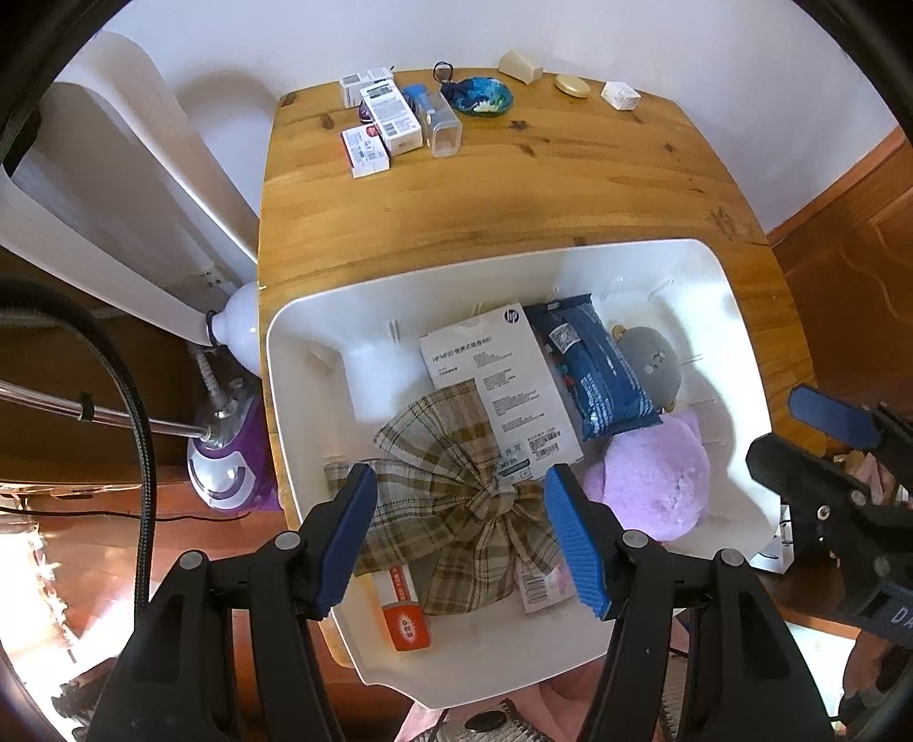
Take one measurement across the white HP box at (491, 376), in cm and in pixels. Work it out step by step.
True size ≈ 11.1 cm
Opposite edges: (467, 319), (535, 478)
Apparent size = √((535 − 467)² + (478 − 319)²) = 173 px
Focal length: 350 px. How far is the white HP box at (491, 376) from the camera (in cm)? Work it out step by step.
Distance = focal length × true size / apparent size = 350 × 11.1 / 173 = 22.5 cm
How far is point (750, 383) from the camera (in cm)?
18.9
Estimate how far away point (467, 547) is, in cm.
19.8
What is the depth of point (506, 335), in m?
0.226
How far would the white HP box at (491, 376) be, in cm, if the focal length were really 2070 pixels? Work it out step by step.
Distance = focal length × true size / apparent size = 2070 × 11.1 / 173 = 132.8 cm
